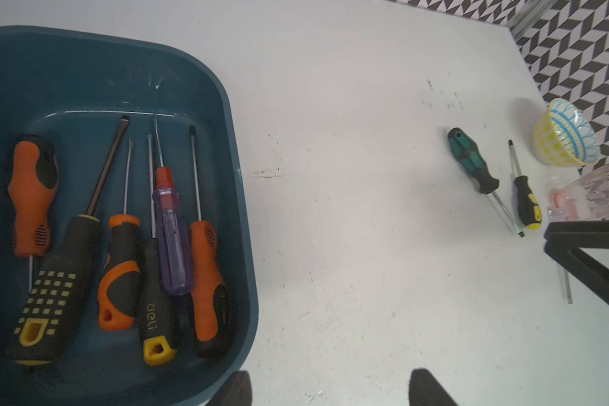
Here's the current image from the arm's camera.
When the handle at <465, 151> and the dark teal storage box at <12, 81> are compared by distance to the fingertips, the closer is the dark teal storage box.
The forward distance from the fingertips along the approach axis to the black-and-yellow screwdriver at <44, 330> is 5.9 centimeters.
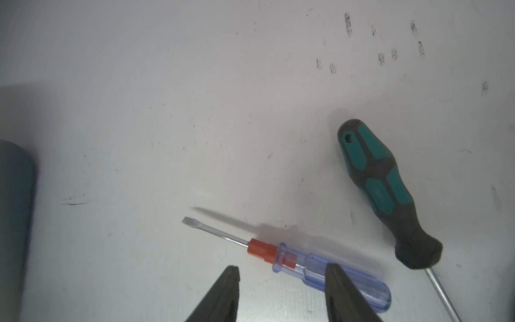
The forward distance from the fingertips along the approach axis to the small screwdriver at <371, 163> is 4.4 centimeters.
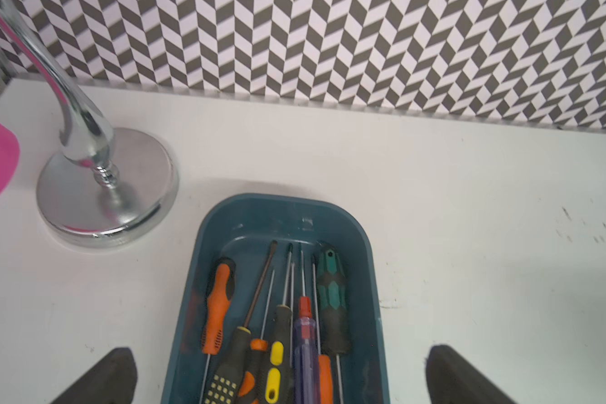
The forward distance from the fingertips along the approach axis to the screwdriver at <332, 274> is 17.5 centimeters.
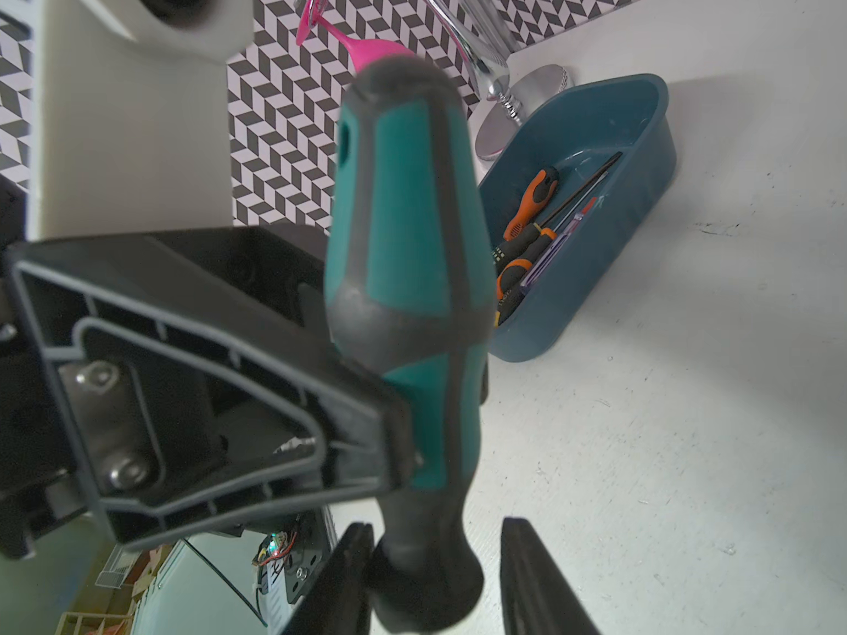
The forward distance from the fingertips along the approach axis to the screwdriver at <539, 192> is 32.1 centimeters.
